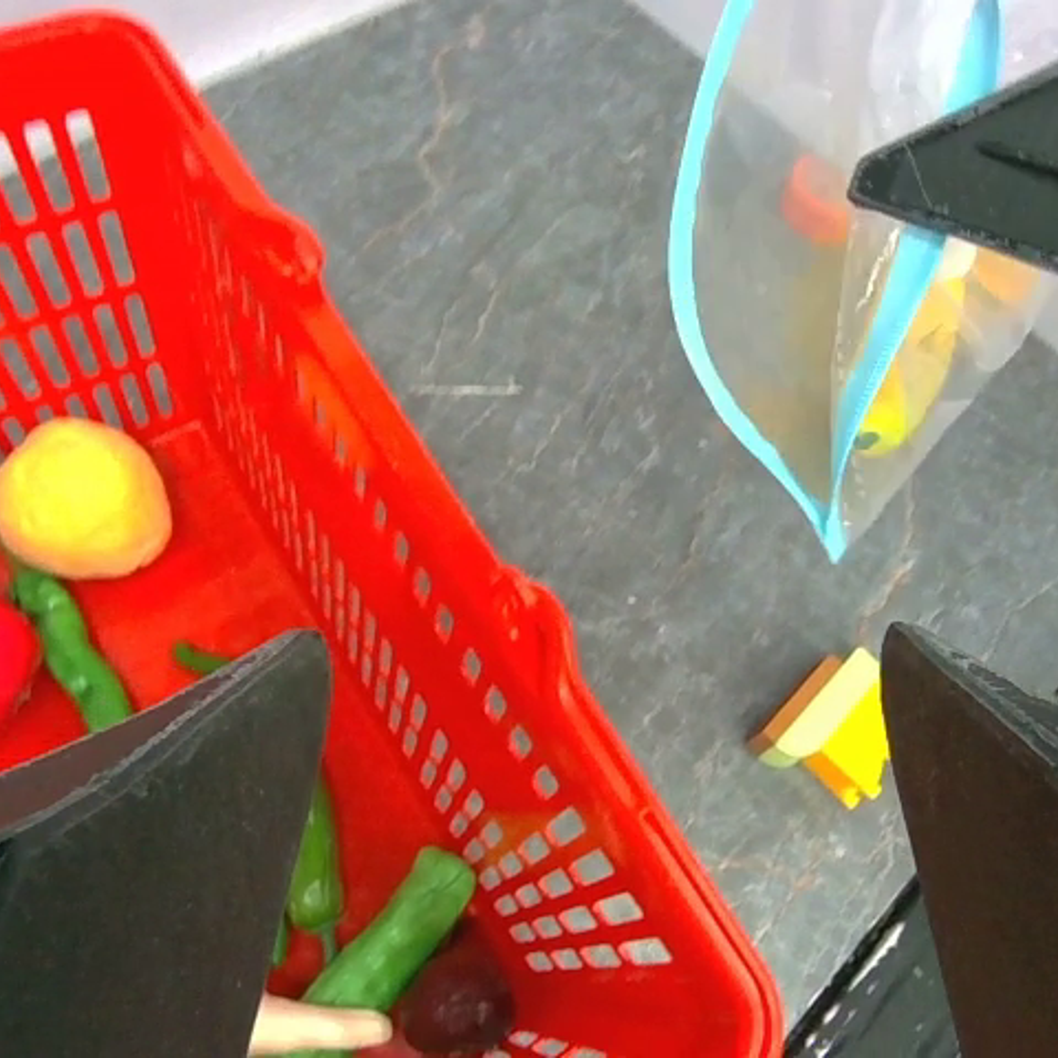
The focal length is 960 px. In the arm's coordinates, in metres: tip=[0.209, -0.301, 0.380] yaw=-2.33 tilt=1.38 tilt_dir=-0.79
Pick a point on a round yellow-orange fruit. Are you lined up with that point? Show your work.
Round yellow-orange fruit: pixel (76, 486)
Going straight down, the gripper lands at: (483, 913)
Error right in the image ≈ -0.207 m
Error up in the image ≈ 0.181 m
Image right, in the arm's axes = (cos(yaw), sin(yaw)) = (cos(-2.33), sin(-2.33)) = (-0.688, -0.725)
Image up, in the arm's axes = (-sin(yaw), cos(yaw)) = (0.725, -0.688)
Move = error right * image right + error up * image up = -0.207 * (-0.688, -0.725) + 0.181 * (0.725, -0.688) = (0.274, 0.026) m
Goal = tip + move = (0.209, -0.301) + (0.274, 0.026) = (0.483, -0.275) m
Distance to move = sqrt(0.274^2 + 0.026^2) = 0.275 m
Lined up (within 0.02 m)? 0.275 >= 0.02, so no
